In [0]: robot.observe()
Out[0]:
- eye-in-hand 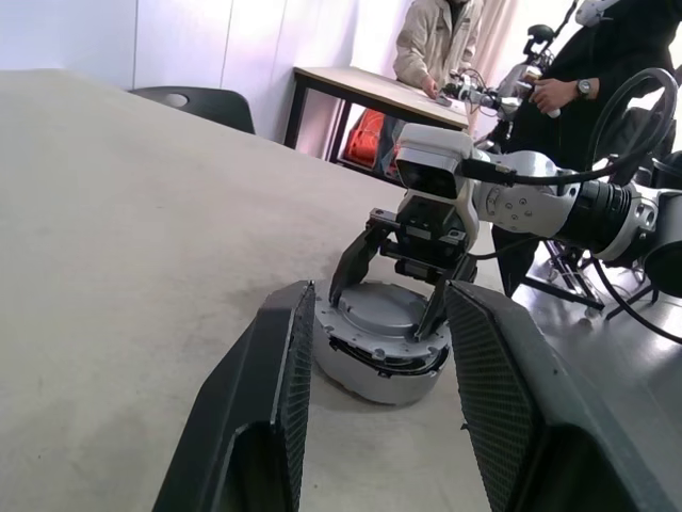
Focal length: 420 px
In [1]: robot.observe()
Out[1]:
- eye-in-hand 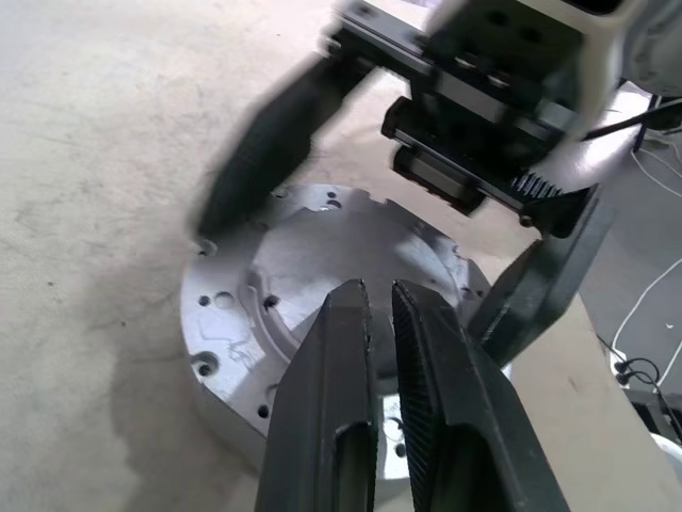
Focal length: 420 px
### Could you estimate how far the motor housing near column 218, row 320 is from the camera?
10.7 cm

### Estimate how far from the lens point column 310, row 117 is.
13.3 cm

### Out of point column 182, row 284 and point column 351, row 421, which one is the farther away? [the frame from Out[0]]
point column 182, row 284

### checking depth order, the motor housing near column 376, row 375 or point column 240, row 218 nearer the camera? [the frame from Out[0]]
the motor housing near column 376, row 375

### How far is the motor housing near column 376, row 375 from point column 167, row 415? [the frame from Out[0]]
11.4 cm

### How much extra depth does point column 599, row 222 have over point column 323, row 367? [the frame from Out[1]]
4.7 cm

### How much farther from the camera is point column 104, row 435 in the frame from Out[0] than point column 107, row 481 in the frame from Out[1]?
8.5 cm

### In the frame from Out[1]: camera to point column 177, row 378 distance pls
12.7 cm

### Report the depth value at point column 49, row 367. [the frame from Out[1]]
11.9 cm

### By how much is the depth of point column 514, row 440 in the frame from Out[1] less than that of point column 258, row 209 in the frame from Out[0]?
39.8 cm

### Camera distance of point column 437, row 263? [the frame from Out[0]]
31.9 cm

